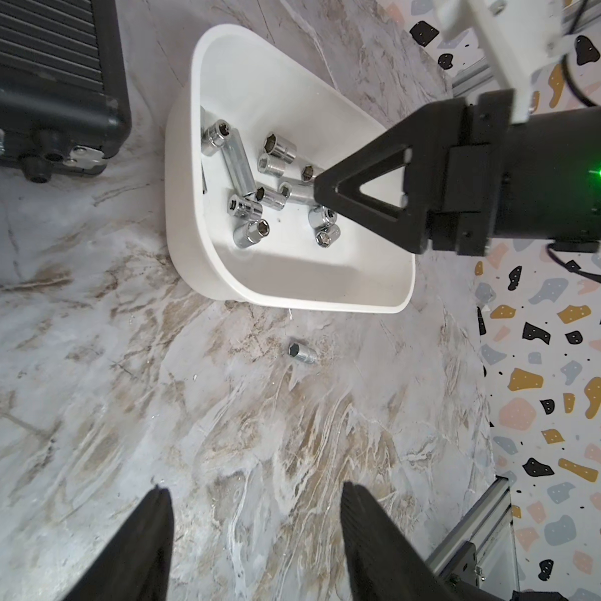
If I want the fingers aimed exactly at the small chrome socket near (216, 134), how do I shift them without going forward?
Answer: Shift it 3.1 centimeters to the left and 8.5 centimeters up.
What forward distance along the tool axis separates the fingertips from the small chrome socket near (216, 134)?
Answer: 20.6 centimeters in the pointing direction.
